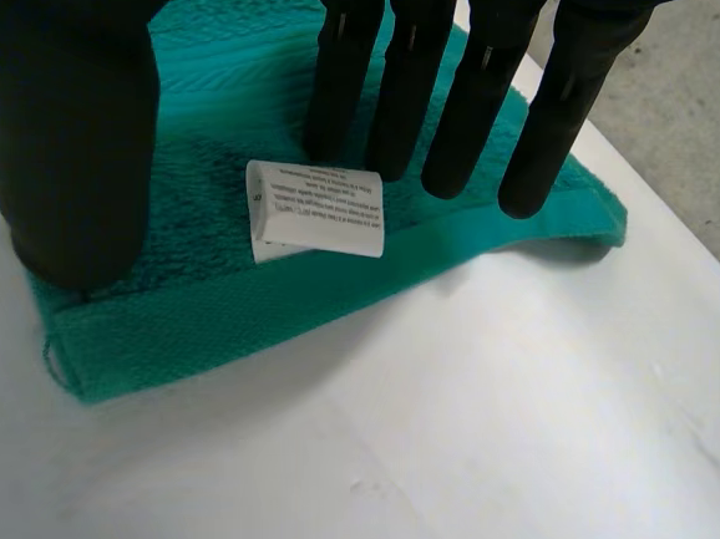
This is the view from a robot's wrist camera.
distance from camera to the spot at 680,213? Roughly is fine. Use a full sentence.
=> In this image, the depth of the spot at 680,213 is roughly 53 cm.
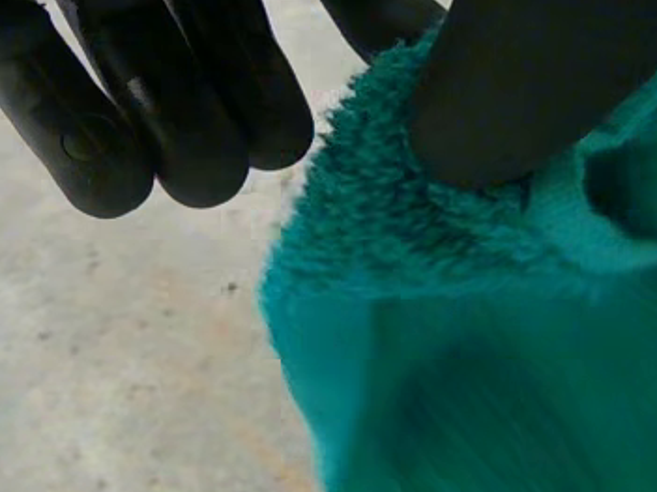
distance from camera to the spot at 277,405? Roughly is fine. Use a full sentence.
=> In this image, the depth of the spot at 277,405 is roughly 58 cm.
